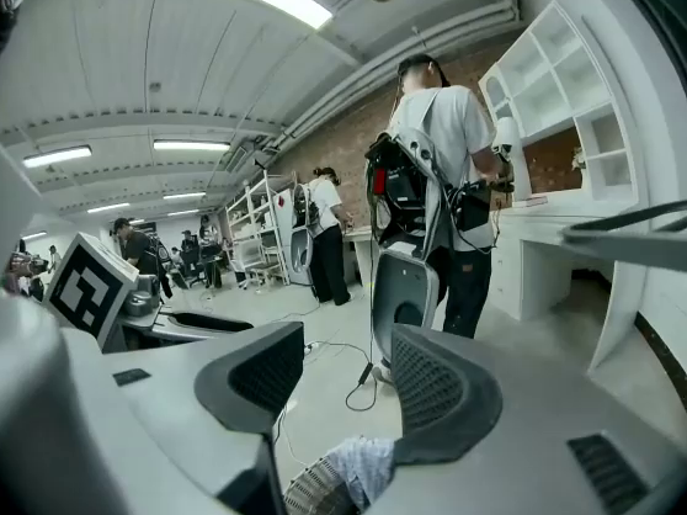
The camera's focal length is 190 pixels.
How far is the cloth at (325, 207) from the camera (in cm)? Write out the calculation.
Real span ≈ 52.5 cm
Endpoints: (324, 177), (326, 229)
Span in pixels = √((326 − 324)² + (229 − 177)²) = 52 px
Distance = focal length × real span ÷ span in pixels = 190 × 52.5 ÷ 52 = 191.8 cm
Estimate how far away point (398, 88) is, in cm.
193.0
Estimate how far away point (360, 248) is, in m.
2.108
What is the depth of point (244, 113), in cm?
247.0
